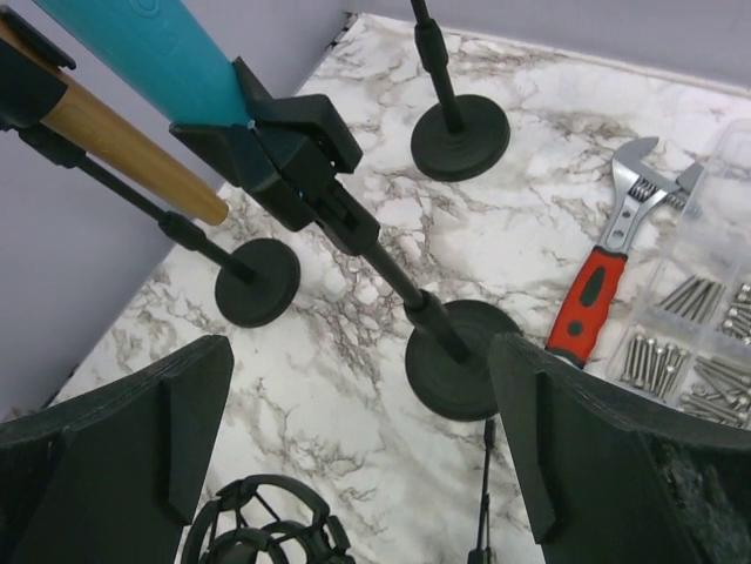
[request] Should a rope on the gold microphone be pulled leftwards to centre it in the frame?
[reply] no
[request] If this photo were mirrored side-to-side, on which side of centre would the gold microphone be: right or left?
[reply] right
